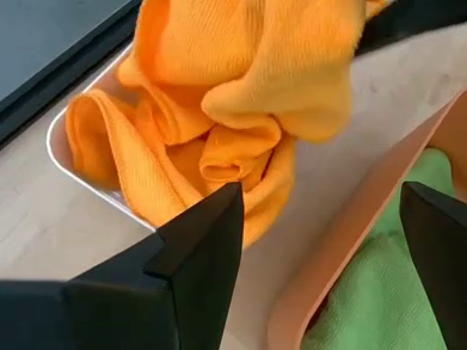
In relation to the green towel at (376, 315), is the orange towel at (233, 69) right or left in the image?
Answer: Left
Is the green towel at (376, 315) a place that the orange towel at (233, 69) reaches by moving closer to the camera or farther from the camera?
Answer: Farther
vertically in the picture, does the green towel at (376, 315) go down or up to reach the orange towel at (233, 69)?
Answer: Up
